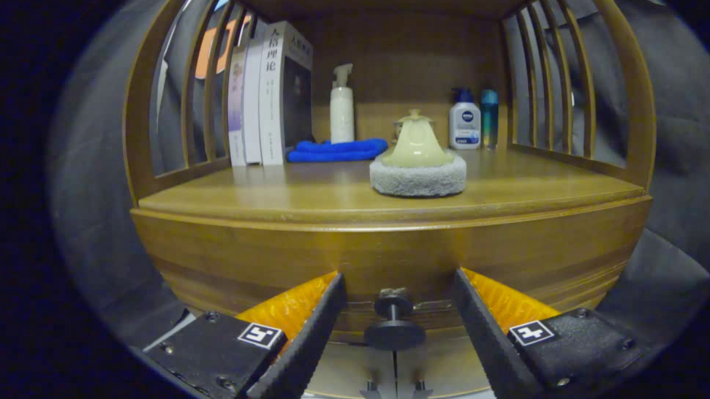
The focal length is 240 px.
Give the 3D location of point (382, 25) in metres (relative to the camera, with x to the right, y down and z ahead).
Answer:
(0.036, -0.423, 0.367)

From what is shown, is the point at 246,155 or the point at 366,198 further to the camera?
the point at 246,155

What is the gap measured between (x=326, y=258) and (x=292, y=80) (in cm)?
34.6

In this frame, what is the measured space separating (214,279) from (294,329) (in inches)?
5.37

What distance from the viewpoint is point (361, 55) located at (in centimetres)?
40.0

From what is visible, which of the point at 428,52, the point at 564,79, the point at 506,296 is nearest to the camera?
the point at 506,296

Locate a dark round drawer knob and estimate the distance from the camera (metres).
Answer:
(394, 324), 0.109 metres

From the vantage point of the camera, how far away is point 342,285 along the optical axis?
0.140 m

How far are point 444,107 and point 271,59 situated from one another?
1.128ft

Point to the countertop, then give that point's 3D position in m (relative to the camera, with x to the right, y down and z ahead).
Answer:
(305, 196), at (-0.037, -0.002, 0.173)

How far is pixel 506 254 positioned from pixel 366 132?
39.4 centimetres

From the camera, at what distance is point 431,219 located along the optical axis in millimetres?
133

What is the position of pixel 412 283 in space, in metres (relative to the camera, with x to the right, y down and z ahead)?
(0.034, 0.064, 0.141)

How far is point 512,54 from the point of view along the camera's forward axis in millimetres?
307

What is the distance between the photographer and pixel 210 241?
0.156 m

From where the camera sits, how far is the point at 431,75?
395 millimetres

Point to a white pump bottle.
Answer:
(341, 107)

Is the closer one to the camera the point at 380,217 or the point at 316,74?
the point at 380,217

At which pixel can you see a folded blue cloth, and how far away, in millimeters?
(338,150), 337 millimeters

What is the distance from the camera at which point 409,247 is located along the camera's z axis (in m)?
0.132

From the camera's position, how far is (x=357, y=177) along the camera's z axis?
22.7 centimetres

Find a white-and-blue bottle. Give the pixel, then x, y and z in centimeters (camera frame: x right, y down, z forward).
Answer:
(464,120), at (20.3, -17.2, 38.5)
